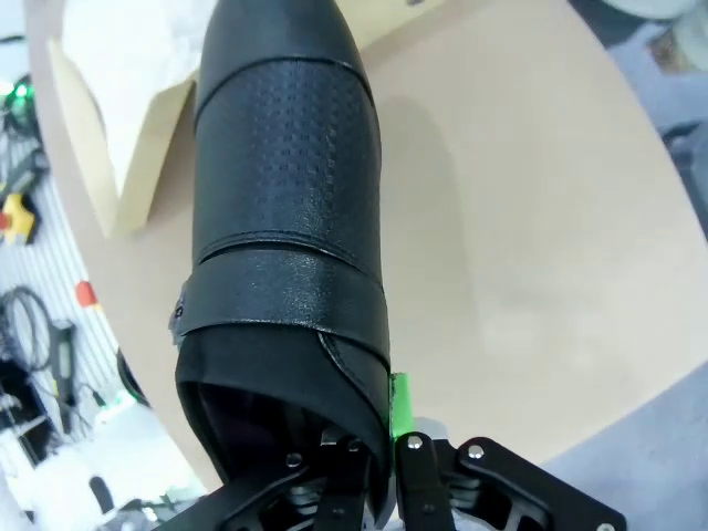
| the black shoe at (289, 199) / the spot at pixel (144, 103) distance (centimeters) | 23.7 |
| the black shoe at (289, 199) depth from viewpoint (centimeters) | 10.9 |
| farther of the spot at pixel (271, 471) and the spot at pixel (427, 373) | spot at pixel (427, 373) |
